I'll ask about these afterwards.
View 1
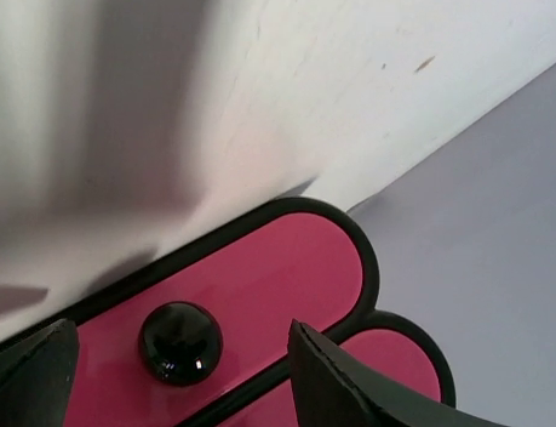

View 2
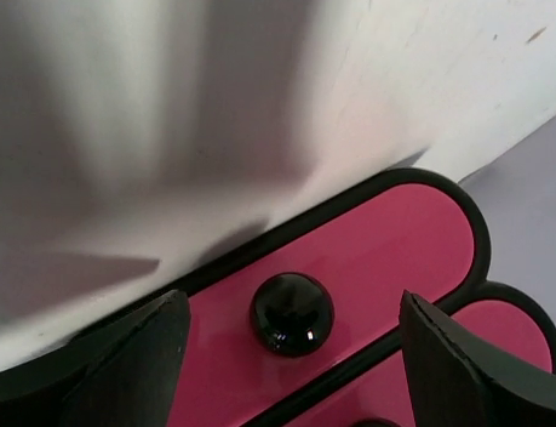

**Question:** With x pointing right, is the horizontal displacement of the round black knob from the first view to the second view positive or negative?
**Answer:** Positive.

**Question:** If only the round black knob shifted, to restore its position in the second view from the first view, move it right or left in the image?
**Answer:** Right.

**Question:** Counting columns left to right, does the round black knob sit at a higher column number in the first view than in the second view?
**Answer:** No.

